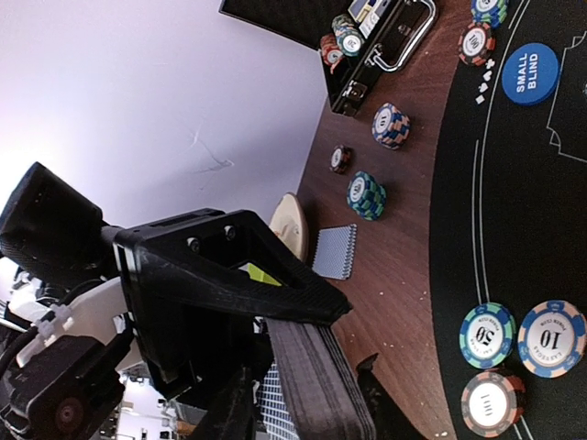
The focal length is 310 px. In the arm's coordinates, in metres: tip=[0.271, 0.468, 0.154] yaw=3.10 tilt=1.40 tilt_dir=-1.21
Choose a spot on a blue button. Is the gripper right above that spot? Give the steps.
Blue button: at (530, 75)
Spot straight below the gripper: (513, 372)
Offset right in the image ≈ 0.109 m
Offset up in the image ≈ 0.150 m
Image right, in the arm's axes = (cos(yaw), sin(yaw)) = (cos(3.10), sin(3.10)) = (-0.999, 0.042)
Image up, in the arm's axes = (-sin(yaw), cos(yaw)) = (-0.042, -0.999)
Move = offset right · image right + offset up · image up = 0.109 · (-0.999, 0.042) + 0.150 · (-0.042, -0.999) = (-0.115, -0.145) m
Target = tip + move = (0.271, 0.468) + (-0.115, -0.145) = (0.156, 0.323) m
Length of the move = √((-0.115)² + (-0.145)²) = 0.185 m
Lined up (within 0.02 m)? 0.185 ≥ 0.02, so no
